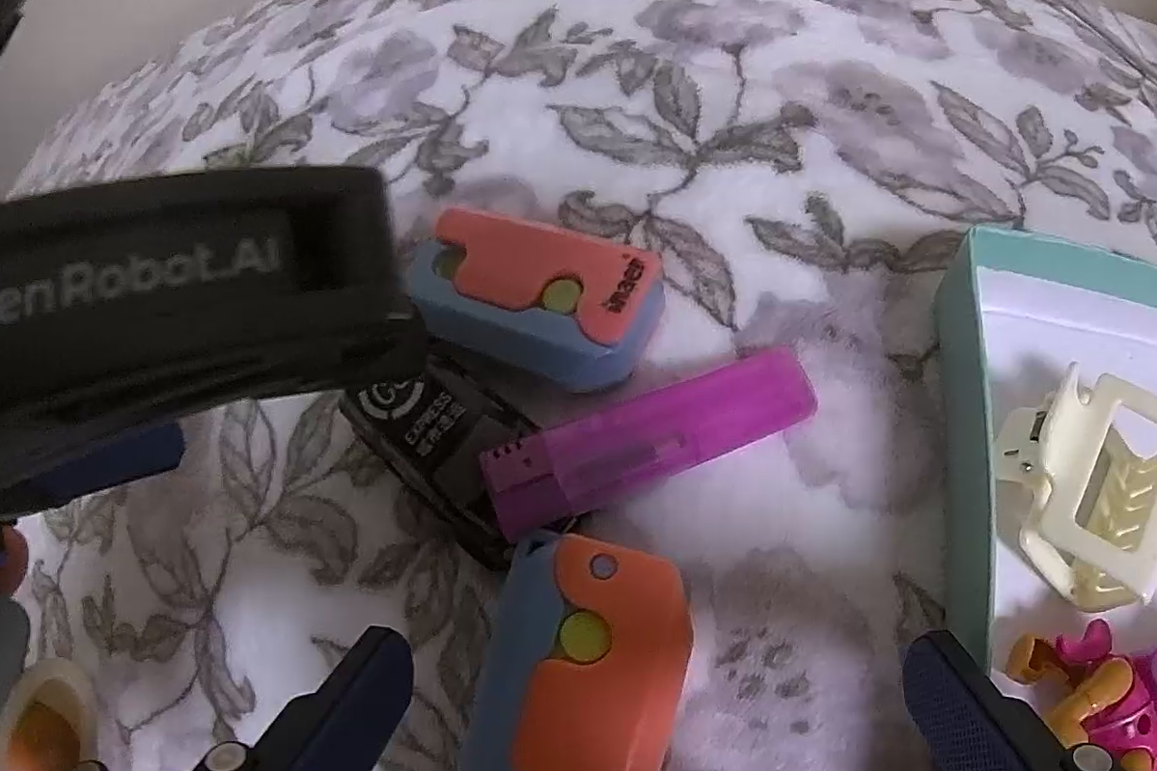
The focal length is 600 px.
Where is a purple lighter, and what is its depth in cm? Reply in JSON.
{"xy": [653, 440], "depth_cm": 13.1}
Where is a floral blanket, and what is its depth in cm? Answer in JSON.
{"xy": [740, 146], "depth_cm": 18.0}
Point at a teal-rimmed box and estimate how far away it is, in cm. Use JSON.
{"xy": [962, 397], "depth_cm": 12.8}
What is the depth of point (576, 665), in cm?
11.4
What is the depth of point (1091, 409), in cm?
11.5
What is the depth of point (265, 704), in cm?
13.6
